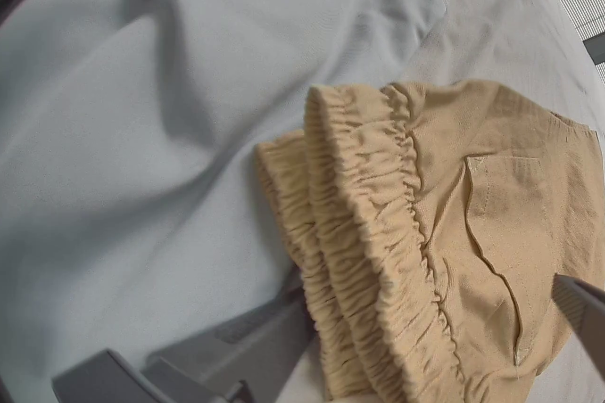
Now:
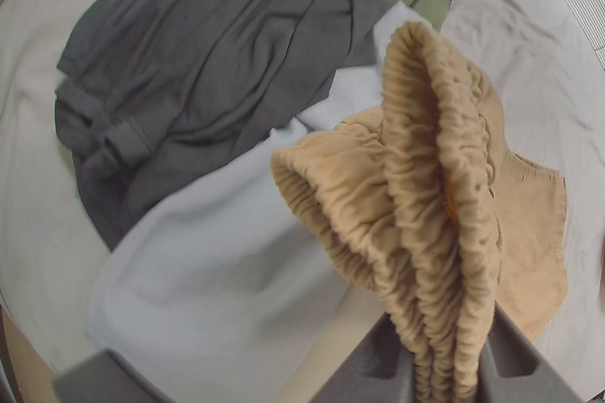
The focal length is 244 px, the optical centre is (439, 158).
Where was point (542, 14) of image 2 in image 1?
out of view
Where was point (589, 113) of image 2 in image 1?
[581, 76]
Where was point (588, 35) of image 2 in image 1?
[562, 5]
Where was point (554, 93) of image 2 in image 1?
[550, 45]
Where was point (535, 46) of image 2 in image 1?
out of view
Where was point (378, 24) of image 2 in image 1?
out of view
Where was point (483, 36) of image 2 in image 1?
out of view
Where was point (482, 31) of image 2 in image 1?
out of view
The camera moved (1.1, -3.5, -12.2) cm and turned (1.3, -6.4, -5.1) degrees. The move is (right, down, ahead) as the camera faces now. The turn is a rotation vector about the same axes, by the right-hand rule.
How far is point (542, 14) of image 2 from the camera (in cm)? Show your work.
Match in image 1: out of view, so can't triangulate
Depth by eye ≈ 59.8 cm
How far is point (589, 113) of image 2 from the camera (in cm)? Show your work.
Match in image 1: (581, 76)
Lens distortion: too large to triangulate
Depth by eye ≈ 67.8 cm
